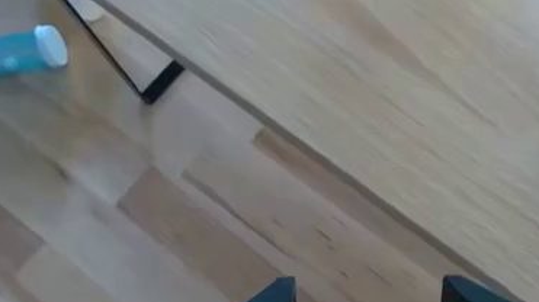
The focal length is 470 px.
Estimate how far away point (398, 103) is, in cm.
18.0
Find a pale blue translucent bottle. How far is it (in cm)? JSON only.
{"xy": [29, 51], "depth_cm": 32.3}
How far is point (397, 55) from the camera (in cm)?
18.4
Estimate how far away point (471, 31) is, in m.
0.188
